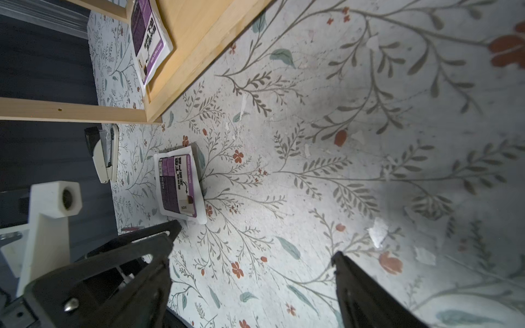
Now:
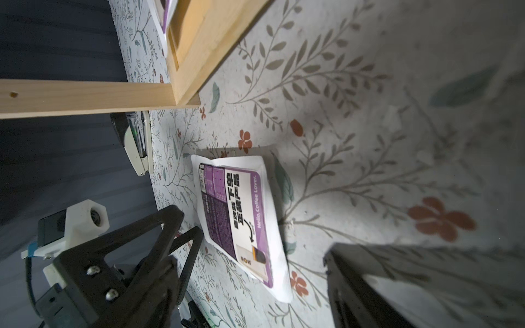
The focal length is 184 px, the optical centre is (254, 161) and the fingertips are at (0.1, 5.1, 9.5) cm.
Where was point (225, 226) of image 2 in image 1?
[173, 192]
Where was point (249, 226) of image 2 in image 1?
[185, 184]
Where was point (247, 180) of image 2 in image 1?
[185, 159]
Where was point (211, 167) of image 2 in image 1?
[166, 158]
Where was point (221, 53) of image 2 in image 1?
[174, 97]
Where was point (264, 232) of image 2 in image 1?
[192, 185]
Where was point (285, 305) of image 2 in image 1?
[204, 228]
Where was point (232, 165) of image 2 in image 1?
[178, 154]
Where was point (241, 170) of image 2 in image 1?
[182, 155]
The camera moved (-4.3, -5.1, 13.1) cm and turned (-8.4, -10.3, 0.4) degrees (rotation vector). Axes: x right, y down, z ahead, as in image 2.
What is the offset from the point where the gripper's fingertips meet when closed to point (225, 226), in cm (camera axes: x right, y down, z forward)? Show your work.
Match in image 1: (173, 192)
Lens distortion: small
Corrected for the turn = (173, 192) rotated by (8.4, 10.3, -0.4) degrees = (211, 164)
Disparity in y = 164 - 226 = -62 px
Pixels from centre = 164 - 161 = 3 px
Depth = (focal length * move down - pixels from centre * move ahead) / disparity = (184 * (-5.1) - 3 * 13.1) / (-62) = (-938.4 - 39.3) / (-62) = -977.7 / (-62) = 15.8 cm
Right of the camera ~ -2.5 cm
Down from the camera ~ 5.3 cm
From the fingertips = (right, down, depth) - fingertips = (-2.5, 5.3, 15.8) - (0.1, 5.1, 9.5) = (-2.6, 0.2, 6.3) cm
If I closed now, would that point be between the fingertips? no
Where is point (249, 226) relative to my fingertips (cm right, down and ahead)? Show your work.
Match in image 1: (185, 184)
Lens distortion: small
Corrected for the turn = (185, 184) rotated by (8.4, 10.3, -0.4) degrees = (221, 157)
Disparity in y = 157 - 226 = -69 px
Pixels from centre = 157 - 161 = -4 px
Depth = (focal length * move down - pixels from centre * move ahead) / disparity = (184 * (-5.1) - (-4) * 13.1) / (-69) = (-938.4 - (-52.4)) / (-69) = -886 / (-69) = 12.8 cm
Right of the camera ~ -0.4 cm
Down from the camera ~ 4.3 cm
From the fingertips = (right, down, depth) - fingertips = (-0.4, 4.3, 12.8) - (0.1, 5.1, 9.5) = (-0.5, -0.8, 3.3) cm
If I closed now, would that point be between the fingertips? no
